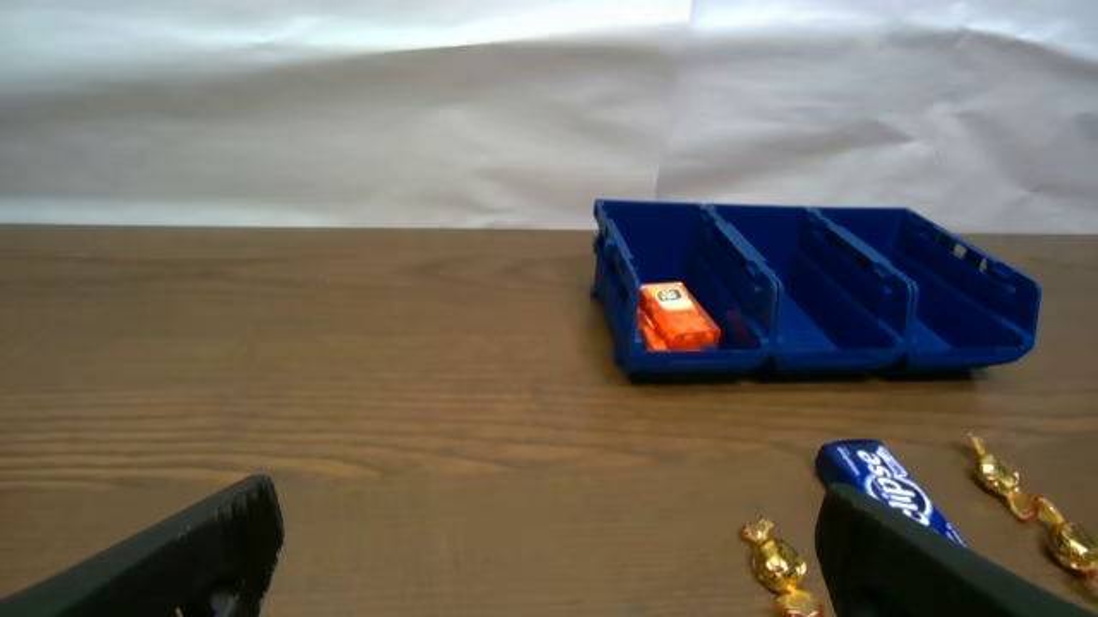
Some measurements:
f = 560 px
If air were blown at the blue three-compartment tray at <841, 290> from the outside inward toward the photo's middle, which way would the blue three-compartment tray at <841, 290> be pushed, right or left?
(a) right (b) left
(b)

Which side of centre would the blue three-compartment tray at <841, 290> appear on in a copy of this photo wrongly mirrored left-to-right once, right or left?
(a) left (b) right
(a)

